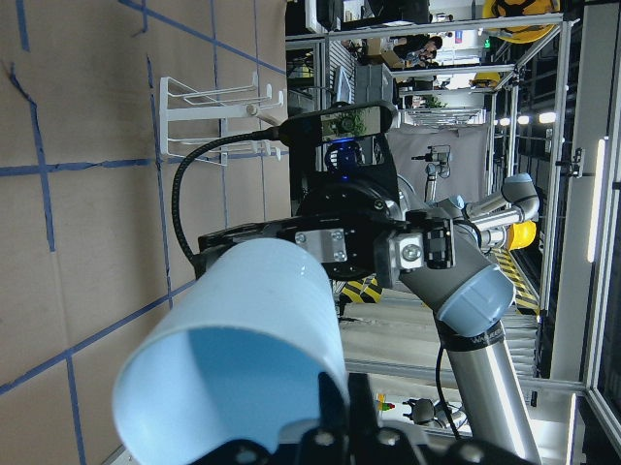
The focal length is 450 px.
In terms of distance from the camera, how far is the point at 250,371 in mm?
200

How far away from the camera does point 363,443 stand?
0.370ft

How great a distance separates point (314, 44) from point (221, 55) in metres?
0.98

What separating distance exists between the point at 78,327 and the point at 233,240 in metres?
0.44

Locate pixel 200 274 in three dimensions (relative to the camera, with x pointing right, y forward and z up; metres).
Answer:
(-0.061, 0.240, -0.023)

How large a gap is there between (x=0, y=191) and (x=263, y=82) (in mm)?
822

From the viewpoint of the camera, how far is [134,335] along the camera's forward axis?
0.72 meters

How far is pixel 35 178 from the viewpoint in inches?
20.88

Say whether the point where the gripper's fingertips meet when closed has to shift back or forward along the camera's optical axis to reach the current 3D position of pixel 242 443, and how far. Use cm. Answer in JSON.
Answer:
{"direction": "back", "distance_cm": 5.3}

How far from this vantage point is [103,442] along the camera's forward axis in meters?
0.66

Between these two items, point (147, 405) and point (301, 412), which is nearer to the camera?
point (147, 405)

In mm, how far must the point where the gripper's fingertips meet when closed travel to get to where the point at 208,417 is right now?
63

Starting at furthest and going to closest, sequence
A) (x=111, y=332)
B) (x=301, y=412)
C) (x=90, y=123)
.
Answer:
(x=111, y=332) → (x=90, y=123) → (x=301, y=412)

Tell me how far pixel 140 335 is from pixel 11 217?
303mm

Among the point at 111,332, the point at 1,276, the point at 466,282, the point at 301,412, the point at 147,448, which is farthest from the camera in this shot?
the point at 111,332

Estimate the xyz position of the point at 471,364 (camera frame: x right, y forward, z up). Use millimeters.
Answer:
(167, 478, -142)

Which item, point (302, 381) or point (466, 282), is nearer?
point (302, 381)

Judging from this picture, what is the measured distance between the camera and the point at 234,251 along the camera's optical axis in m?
0.20

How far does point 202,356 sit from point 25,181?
17.52 inches

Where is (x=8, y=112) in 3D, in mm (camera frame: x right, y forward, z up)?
(-338, 493, 132)

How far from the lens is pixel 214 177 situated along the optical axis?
0.96 metres

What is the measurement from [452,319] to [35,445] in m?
0.52

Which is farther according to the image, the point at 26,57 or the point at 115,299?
the point at 115,299

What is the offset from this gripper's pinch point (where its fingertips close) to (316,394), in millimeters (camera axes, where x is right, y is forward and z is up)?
(-11, 32, -12)

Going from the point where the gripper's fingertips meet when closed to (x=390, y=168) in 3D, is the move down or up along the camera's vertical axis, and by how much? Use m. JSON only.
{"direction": "up", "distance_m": 0.104}

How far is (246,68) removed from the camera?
109.5 cm

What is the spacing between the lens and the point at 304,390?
0.636 feet
